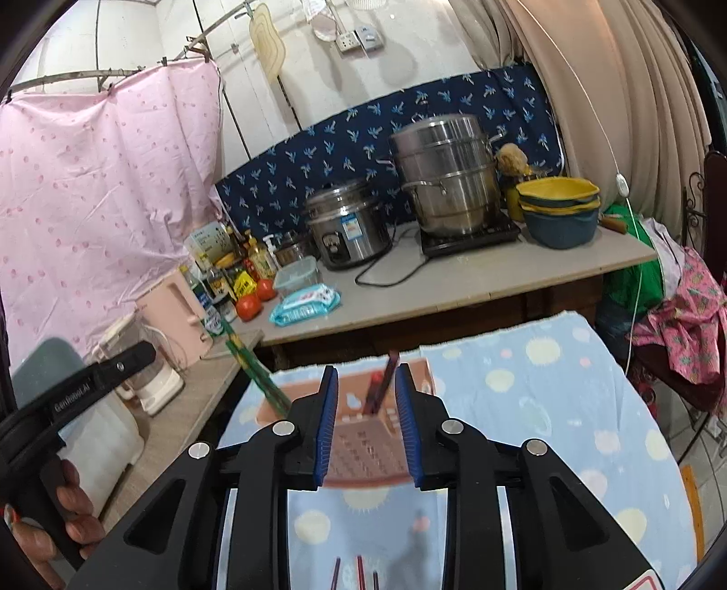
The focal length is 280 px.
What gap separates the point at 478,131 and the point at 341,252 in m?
0.55

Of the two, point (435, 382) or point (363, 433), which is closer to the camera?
point (363, 433)

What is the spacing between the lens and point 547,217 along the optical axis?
54.1cm

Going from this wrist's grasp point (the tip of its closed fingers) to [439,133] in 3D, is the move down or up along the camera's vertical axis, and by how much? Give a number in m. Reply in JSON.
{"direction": "up", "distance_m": 0.462}

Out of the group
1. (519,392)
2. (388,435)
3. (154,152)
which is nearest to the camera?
(388,435)

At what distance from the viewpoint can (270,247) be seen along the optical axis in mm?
1139

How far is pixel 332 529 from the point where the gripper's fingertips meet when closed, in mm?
271

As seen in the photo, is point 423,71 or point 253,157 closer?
point 423,71

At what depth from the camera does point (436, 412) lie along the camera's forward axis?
87mm

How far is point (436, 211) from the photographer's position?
70.7 cm

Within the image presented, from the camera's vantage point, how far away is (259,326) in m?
0.79

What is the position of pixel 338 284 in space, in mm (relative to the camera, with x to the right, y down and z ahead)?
(-79, -61, 838)

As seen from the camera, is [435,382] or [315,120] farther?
[315,120]

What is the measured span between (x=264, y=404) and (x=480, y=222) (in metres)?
0.68

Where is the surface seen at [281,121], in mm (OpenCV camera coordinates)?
(-370, -813, 1017)

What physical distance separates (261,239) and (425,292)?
93.8 centimetres

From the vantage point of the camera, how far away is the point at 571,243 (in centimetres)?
55.3

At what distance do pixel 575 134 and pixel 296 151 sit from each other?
107.3 cm

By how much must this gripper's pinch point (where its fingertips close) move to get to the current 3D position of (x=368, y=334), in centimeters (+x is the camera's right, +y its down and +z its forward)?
(0.7, 4.2, 62.5)

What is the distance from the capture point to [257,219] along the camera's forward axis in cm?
120.3

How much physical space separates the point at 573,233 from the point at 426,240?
0.41m

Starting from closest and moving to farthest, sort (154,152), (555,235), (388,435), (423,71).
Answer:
(388,435) → (555,235) → (154,152) → (423,71)

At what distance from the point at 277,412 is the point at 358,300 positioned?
0.45 m

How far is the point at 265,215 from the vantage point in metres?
1.19

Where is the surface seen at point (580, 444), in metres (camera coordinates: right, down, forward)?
(0.262, 0.170, 0.236)

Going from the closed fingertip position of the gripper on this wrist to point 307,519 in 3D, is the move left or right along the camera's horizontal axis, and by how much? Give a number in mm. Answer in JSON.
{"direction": "left", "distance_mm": 75}

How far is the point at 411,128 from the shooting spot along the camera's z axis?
61.5cm
